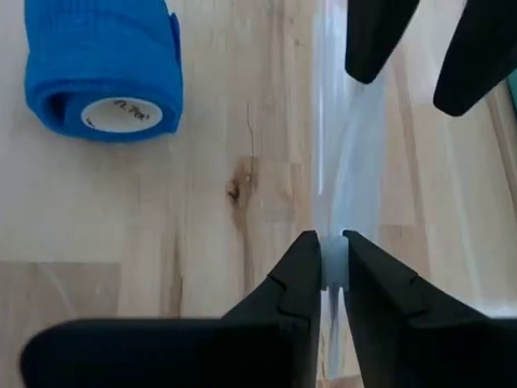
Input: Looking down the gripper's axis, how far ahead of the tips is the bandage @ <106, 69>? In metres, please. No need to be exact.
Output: 0.03m
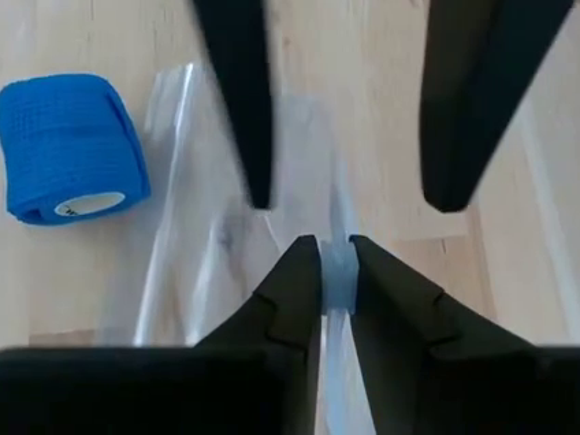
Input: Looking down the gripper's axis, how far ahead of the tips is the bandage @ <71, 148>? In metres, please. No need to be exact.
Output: 0.07m
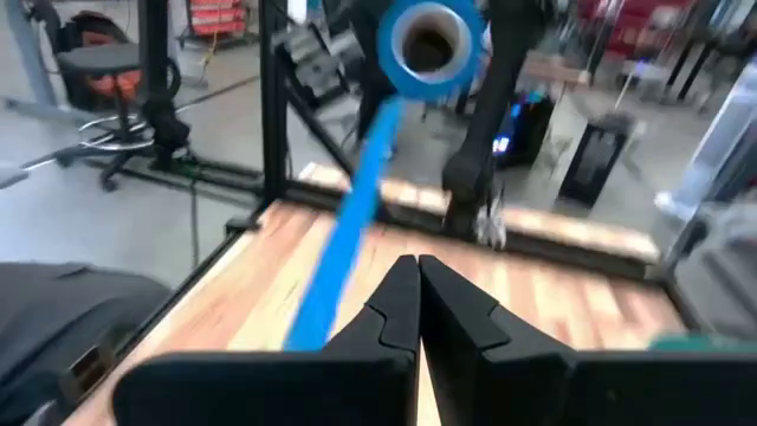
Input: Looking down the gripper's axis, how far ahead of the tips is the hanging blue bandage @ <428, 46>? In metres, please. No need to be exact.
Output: 0.12m
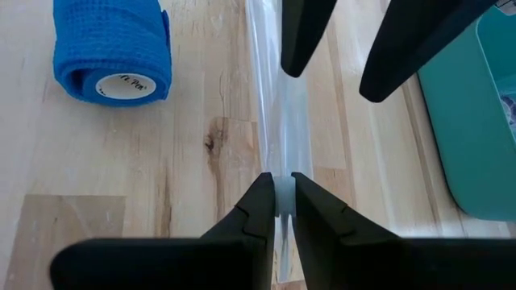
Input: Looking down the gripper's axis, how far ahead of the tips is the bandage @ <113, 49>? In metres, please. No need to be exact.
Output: 0.03m
